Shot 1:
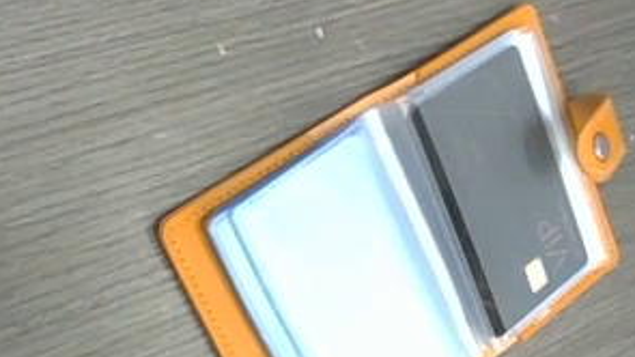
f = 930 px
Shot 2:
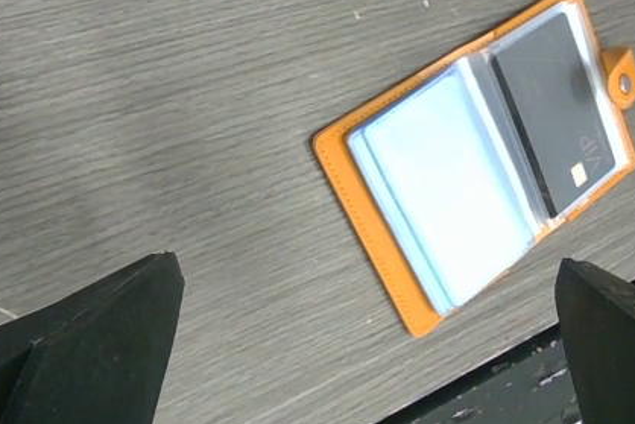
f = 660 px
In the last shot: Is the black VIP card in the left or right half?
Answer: Right.
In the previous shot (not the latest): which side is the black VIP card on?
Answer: Right.
